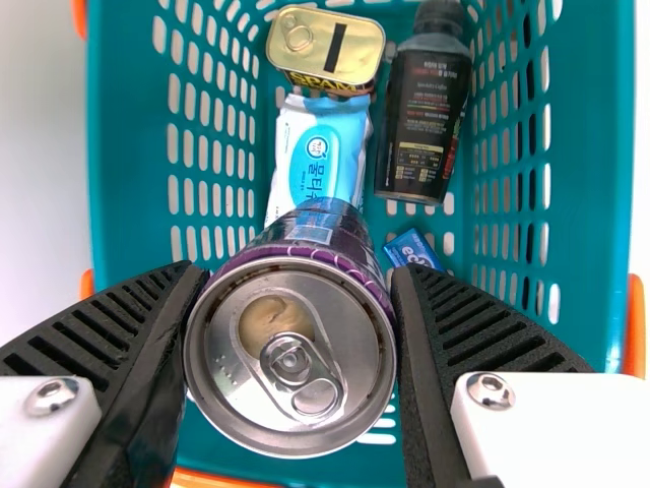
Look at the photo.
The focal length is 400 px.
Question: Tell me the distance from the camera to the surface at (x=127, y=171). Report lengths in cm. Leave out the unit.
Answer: 22.3

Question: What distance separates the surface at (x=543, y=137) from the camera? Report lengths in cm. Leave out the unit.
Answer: 22.6

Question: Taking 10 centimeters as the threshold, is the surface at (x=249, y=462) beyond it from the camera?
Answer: Yes

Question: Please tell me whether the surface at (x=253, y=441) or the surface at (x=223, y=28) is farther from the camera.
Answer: surface at (x=223, y=28)

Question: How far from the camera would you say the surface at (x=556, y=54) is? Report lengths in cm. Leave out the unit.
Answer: 21.1

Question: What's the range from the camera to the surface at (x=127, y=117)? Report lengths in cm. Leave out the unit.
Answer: 22.1

